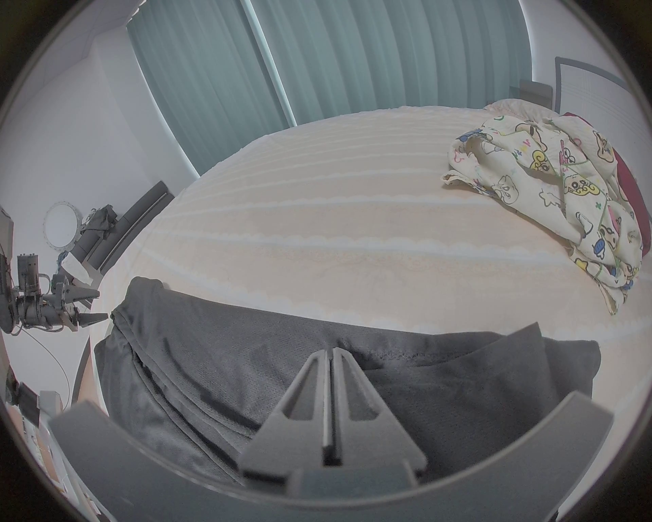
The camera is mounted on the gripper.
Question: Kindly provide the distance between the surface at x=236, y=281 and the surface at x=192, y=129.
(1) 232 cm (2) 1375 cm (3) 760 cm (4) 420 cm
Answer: (1)

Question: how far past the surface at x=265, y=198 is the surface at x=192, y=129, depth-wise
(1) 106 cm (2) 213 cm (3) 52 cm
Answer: (1)

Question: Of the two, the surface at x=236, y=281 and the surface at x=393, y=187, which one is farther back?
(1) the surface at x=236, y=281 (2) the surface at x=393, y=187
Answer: (2)

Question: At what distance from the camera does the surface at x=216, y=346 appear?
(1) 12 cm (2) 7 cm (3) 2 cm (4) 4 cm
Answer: (1)

